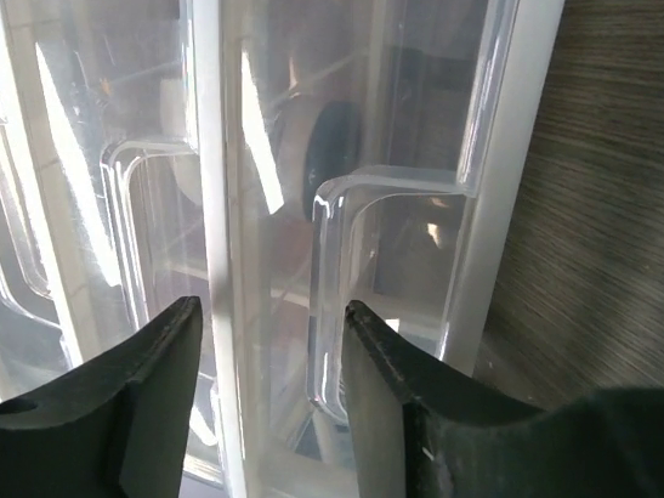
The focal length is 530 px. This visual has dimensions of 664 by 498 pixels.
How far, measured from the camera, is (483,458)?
1.97 inches

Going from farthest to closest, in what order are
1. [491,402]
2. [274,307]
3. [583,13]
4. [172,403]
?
[583,13] → [274,307] → [172,403] → [491,402]

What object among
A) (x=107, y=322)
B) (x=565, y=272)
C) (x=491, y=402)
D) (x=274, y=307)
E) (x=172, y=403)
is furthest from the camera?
(x=565, y=272)

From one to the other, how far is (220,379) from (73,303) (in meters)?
0.07

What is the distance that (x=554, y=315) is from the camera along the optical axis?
25.4cm

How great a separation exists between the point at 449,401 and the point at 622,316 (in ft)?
0.55

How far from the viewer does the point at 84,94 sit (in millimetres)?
159

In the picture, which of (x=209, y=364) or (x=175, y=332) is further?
(x=209, y=364)

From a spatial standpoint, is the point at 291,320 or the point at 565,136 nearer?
the point at 291,320

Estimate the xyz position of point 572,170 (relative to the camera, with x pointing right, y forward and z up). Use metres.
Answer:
(0.101, 0.234, 0.033)

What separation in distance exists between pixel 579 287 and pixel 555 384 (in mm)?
52

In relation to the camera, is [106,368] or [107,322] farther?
[107,322]

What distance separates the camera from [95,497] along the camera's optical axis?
0.206ft

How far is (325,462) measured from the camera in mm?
197

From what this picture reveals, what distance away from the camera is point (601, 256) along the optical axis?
22.3 centimetres

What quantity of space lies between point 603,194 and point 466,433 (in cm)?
19.3

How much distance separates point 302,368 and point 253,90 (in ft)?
0.32

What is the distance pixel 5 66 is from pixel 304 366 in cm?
13.3

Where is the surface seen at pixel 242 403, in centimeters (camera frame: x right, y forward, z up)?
(-2.8, 16.3, -4.8)

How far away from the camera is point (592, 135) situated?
220mm

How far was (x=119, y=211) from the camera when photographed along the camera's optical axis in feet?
0.55

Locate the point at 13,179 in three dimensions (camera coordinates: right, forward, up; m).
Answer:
(-0.115, 0.177, 0.025)

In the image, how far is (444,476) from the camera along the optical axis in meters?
0.06
